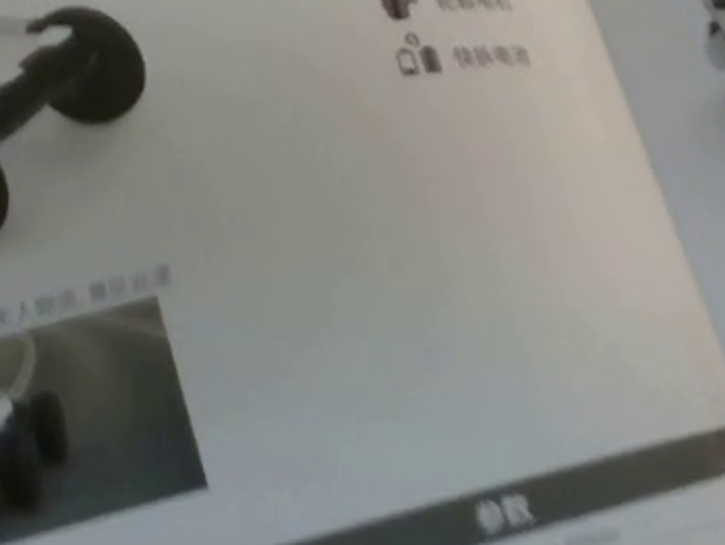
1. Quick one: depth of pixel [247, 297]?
About 22.7 cm.
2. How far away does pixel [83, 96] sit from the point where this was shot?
About 23.1 cm.
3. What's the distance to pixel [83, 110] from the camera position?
It's about 23.1 cm away.
